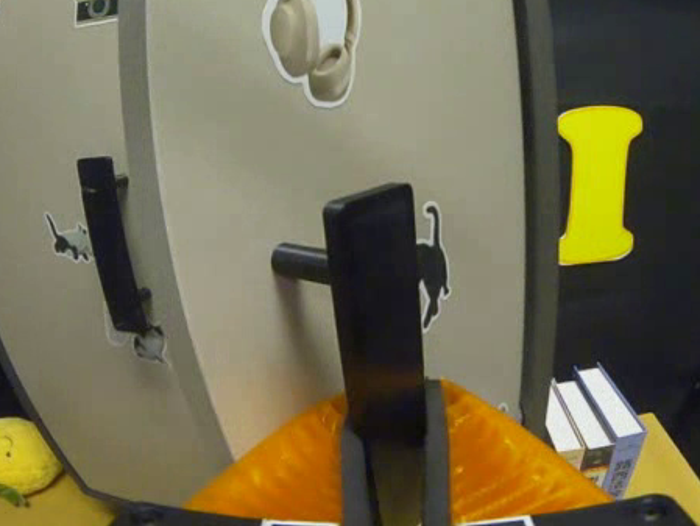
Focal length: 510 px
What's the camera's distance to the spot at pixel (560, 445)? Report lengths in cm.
31.6 centimeters
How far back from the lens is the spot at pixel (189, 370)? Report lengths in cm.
11.4 centimeters
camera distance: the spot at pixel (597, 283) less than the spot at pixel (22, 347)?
nope
